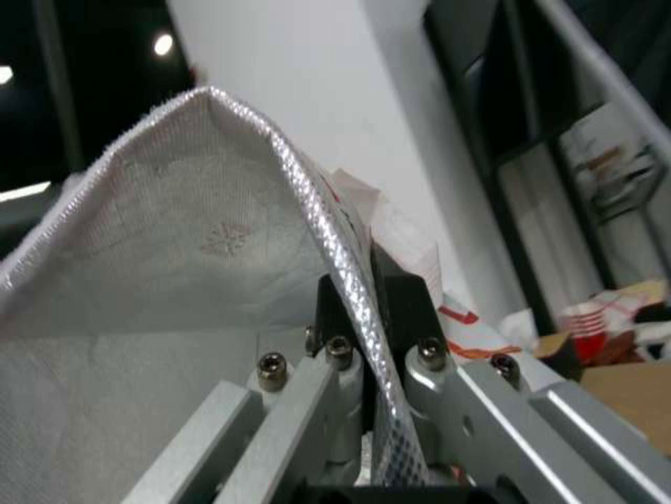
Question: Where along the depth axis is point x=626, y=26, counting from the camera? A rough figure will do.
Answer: 0.93m, roughly.

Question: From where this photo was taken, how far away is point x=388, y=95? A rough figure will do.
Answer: Around 0.99m.

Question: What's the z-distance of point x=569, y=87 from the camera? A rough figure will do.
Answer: 1.03m.

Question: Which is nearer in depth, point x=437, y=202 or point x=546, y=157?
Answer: Point x=437, y=202 is nearer.

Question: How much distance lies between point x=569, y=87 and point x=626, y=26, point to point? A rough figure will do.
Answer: They're about 0.16m apart.

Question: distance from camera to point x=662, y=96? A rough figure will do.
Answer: Maybe 0.89m.

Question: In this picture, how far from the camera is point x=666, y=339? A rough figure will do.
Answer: Its depth is about 0.90m.

